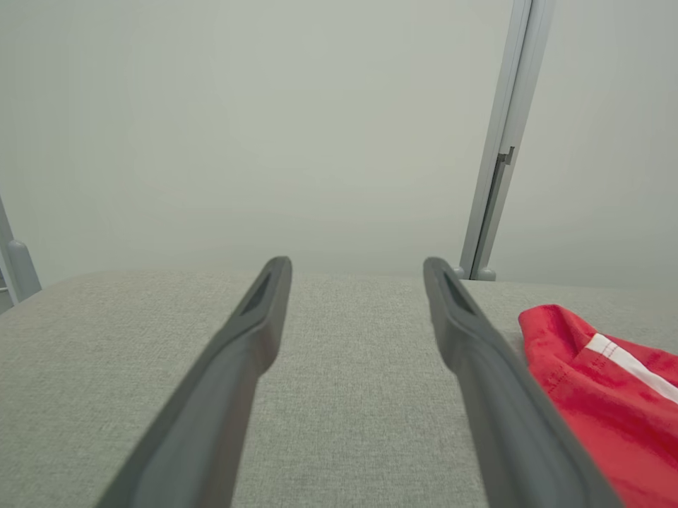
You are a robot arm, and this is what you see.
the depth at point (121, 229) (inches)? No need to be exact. 30 in.
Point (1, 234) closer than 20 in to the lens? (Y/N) N.
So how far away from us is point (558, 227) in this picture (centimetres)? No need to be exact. 69 cm.
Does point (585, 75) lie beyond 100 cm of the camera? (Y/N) N.
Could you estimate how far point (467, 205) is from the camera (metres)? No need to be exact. 0.68 m.
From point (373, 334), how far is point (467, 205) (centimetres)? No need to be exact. 45 cm.
